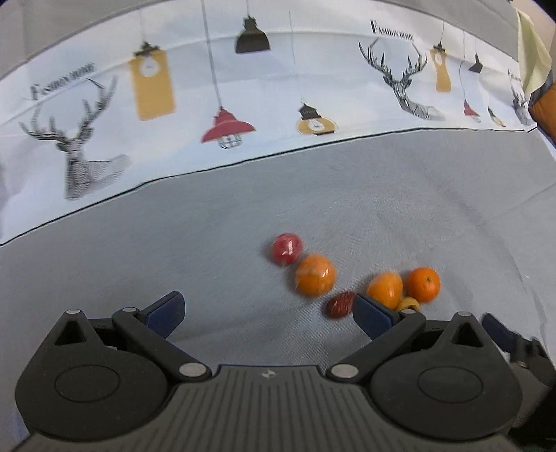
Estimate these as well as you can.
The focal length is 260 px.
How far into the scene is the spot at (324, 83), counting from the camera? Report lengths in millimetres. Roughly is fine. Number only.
390
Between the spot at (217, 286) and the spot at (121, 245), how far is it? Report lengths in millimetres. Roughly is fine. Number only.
128
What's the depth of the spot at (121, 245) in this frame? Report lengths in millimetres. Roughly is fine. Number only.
262
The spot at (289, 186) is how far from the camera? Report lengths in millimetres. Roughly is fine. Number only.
312
